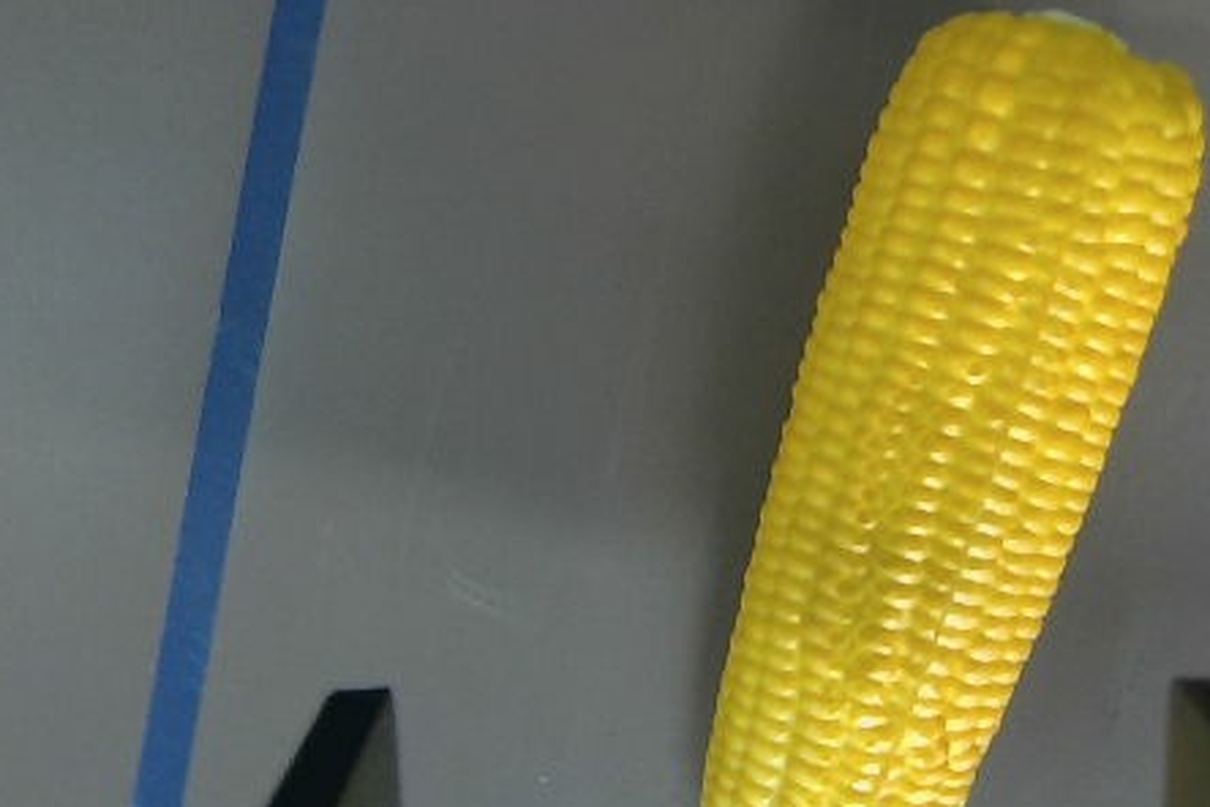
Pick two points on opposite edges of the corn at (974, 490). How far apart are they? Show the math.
True size: about 4.8 cm
Edges: (785, 428), (1077, 525)
Size in pixels = sqrt((1077 - 785)^2 + (525 - 428)^2) = 308 px
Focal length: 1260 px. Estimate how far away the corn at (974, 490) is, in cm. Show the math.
Depth = focal length * true size / size in pixels = 1260 * 4.8 / 308 = 19.6 cm
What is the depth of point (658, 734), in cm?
23.6
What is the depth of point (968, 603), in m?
0.189
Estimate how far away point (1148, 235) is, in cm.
18.8
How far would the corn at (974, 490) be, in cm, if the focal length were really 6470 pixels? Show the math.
Depth = focal length * true size / size in pixels = 6470 * 4.8 / 308 = 100.8 cm
